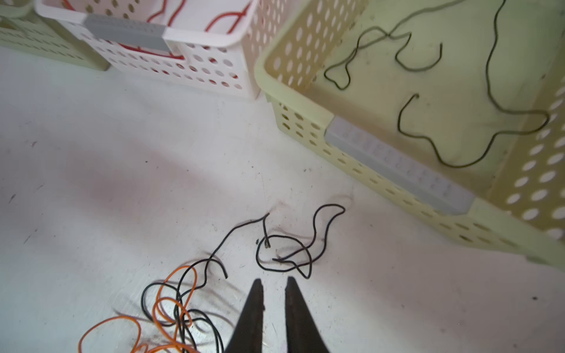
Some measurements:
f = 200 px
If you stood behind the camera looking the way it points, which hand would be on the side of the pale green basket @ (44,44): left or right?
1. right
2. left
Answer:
2.
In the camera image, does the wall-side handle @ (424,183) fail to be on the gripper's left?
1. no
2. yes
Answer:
2.
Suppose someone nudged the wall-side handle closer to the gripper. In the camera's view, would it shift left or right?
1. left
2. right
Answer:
1.
